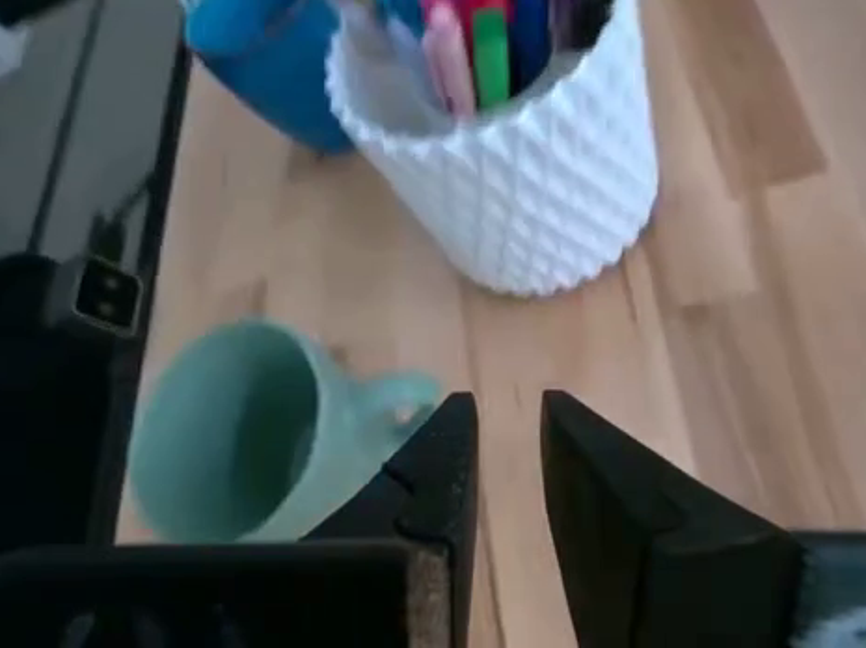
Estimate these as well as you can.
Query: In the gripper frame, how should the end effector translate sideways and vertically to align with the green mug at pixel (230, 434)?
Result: 113 millimeters to the left, then 90 millimeters down
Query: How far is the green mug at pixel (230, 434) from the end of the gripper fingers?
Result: 201 millimeters
